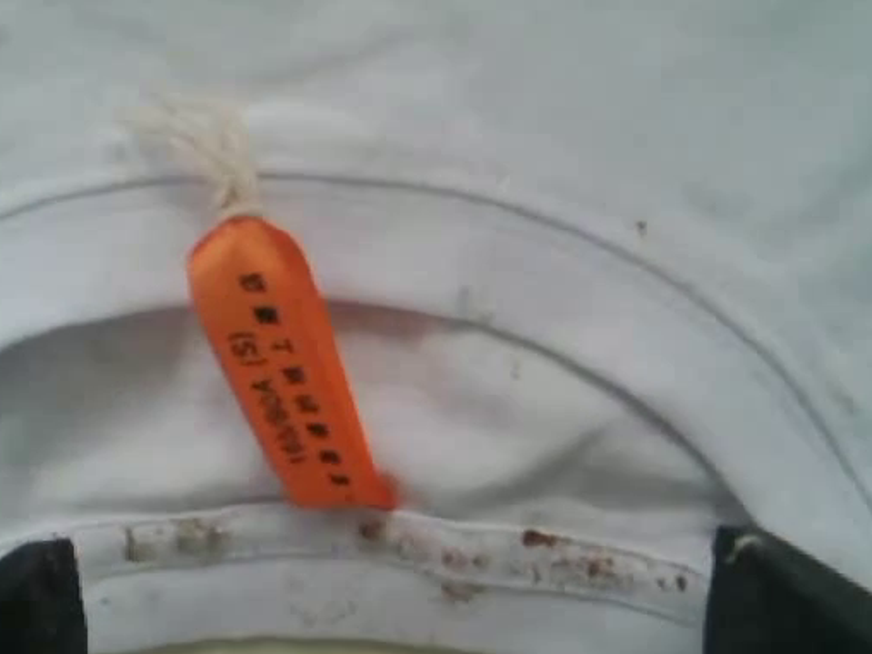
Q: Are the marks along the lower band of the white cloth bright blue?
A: No, they're brownish-red.
Q: Which of the small orange neck tag located at (275, 364) and the collar located at (404, 589) is at the front, depth-wise?
A: the small orange neck tag
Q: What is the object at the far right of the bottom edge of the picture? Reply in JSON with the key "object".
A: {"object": "black gripper finger"}
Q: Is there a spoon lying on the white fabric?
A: No, there isn't.
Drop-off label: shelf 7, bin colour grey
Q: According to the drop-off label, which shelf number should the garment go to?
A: The garment should go to shelf 7.
